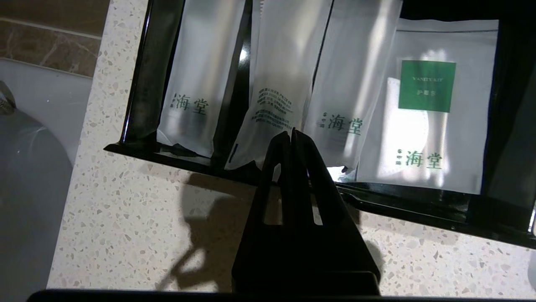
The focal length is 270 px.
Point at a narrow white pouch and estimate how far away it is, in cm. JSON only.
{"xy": [211, 16], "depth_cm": 16.0}
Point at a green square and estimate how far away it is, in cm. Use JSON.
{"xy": [427, 76], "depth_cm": 15.2}
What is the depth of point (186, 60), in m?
0.162
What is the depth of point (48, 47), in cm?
48.2
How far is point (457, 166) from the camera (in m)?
0.152
